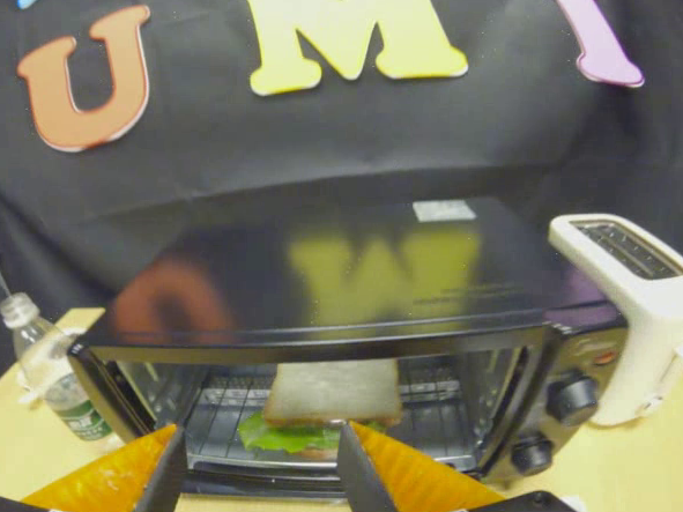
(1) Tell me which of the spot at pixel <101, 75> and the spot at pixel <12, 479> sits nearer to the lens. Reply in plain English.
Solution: The spot at pixel <12, 479> is closest.
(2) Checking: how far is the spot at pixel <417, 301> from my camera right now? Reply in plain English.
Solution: About 7.9in from the camera.
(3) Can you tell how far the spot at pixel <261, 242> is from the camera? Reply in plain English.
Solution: 12.5in.
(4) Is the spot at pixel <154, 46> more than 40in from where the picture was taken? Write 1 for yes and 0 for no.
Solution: 0
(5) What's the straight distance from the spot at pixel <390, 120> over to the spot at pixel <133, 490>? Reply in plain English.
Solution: They're about 23.6in apart.
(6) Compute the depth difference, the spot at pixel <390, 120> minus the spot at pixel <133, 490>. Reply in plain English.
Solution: by 19.0in
